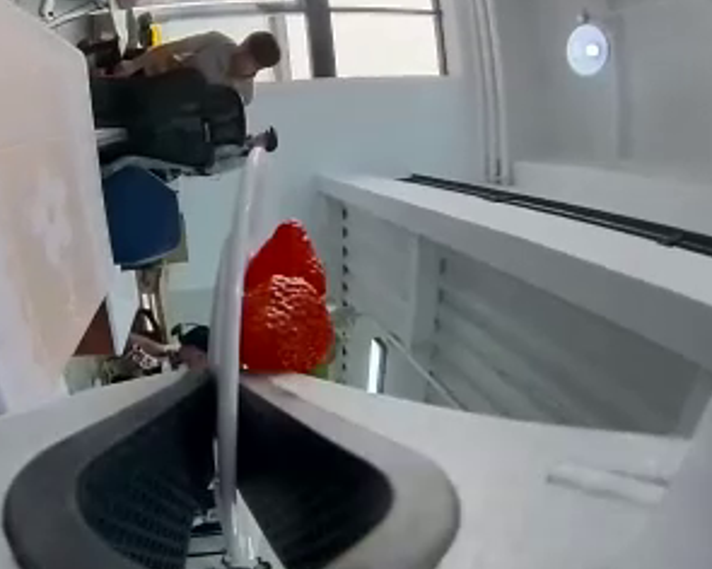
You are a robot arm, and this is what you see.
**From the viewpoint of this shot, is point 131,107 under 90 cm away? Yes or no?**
no

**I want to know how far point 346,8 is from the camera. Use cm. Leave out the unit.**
388.9

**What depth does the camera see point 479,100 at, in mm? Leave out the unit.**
4791

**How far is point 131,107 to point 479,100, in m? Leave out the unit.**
4.866

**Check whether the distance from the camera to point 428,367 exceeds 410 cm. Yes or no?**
no

